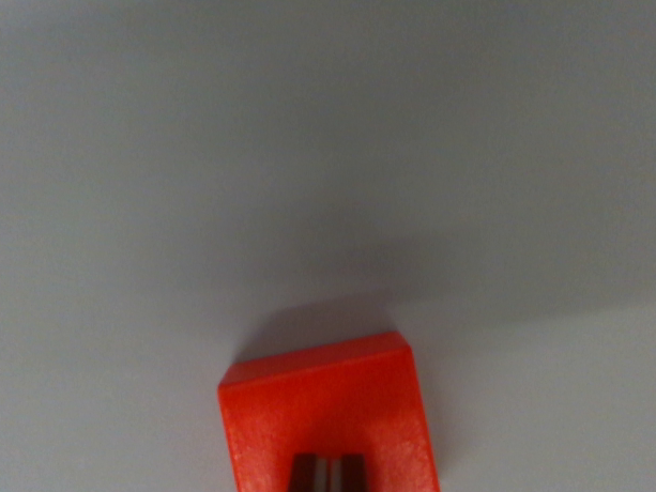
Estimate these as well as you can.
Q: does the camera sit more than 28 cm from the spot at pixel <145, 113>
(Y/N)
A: N.
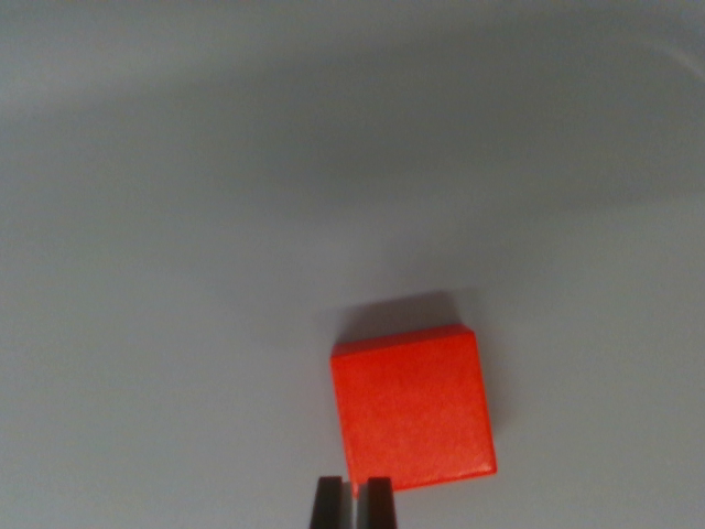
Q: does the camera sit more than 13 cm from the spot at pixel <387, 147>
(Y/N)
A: Y.
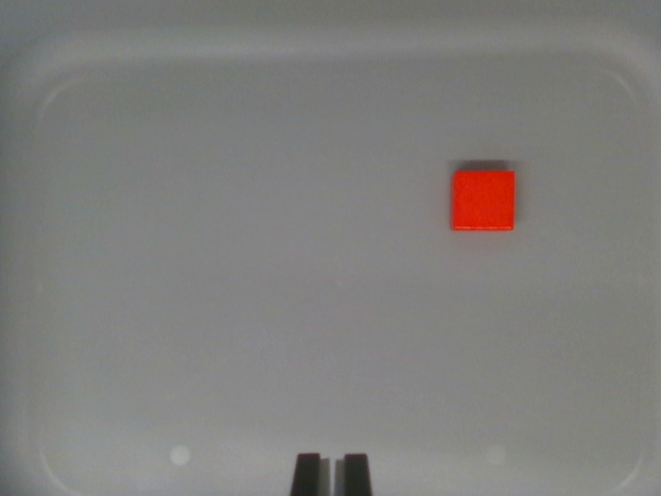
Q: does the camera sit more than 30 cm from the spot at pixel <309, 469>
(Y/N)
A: N.
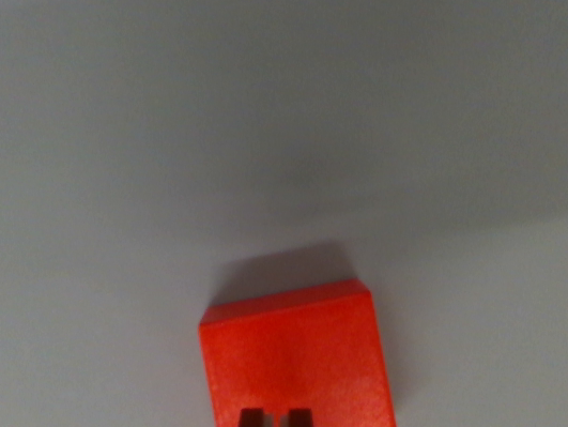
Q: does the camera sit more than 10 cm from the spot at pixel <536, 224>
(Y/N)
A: Y.
